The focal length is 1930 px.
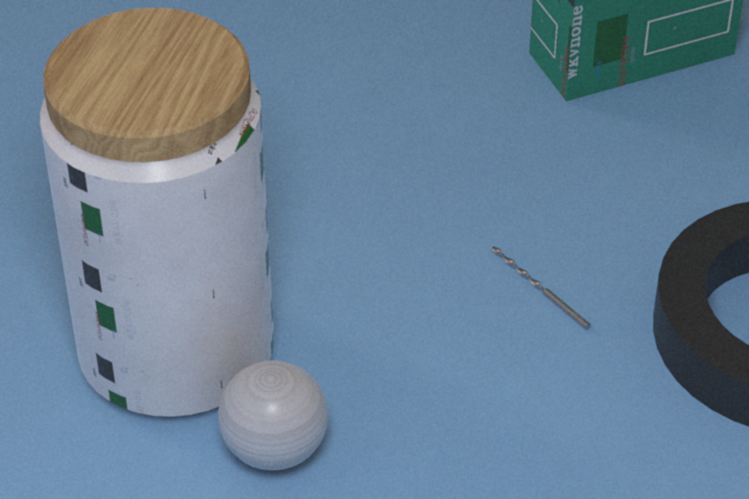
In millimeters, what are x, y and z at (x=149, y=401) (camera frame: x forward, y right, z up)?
(769, -90, -60)

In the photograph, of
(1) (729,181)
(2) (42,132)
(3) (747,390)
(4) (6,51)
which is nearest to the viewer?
(2) (42,132)

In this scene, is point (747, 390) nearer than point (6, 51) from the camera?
Yes

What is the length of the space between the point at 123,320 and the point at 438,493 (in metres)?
0.140

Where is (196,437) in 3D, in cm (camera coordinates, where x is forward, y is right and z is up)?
(77.5, -7.2, -7.5)

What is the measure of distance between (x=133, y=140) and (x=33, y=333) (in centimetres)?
16.8

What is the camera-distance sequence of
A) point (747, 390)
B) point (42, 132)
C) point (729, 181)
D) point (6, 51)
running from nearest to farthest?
point (42, 132)
point (747, 390)
point (729, 181)
point (6, 51)

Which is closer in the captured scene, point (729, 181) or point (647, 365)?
point (647, 365)

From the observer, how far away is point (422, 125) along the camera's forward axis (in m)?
0.912

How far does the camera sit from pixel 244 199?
718 millimetres

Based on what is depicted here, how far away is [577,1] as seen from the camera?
2.897 feet

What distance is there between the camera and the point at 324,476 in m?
0.760

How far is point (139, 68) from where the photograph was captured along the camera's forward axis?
70.1 cm

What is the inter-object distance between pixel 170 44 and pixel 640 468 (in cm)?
24.8

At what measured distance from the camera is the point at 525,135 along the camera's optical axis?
2.977 ft

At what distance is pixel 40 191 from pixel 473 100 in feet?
0.689

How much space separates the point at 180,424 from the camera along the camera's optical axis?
30.70 inches

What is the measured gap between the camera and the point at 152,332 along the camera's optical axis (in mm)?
741

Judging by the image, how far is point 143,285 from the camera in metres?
0.723

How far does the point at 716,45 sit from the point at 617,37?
0.061 metres

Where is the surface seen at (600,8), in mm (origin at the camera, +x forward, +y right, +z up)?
(892, 104, 112)

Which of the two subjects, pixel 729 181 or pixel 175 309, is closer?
pixel 175 309

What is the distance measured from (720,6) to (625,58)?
0.171 feet
